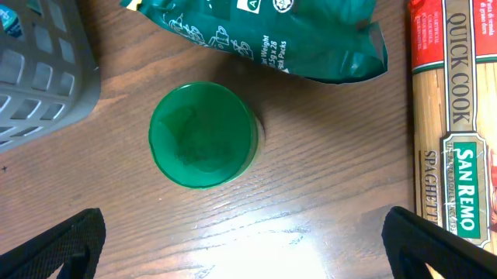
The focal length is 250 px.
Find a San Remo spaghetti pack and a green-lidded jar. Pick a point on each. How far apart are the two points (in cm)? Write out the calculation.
San Remo spaghetti pack: at (454, 132), depth ≈ 17.7 cm
Green-lidded jar: at (203, 135), depth ≈ 15.0 cm
Gap across the image ≈ 17.3 cm
Depth gap = 17.7 − 15.0 = 2.7 cm
Total distance = √(gap across the image² + depth gap²) = √(17.3² + 2.7²) = 17.5 cm
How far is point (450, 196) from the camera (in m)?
0.177
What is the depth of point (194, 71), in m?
0.240
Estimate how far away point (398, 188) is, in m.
0.208
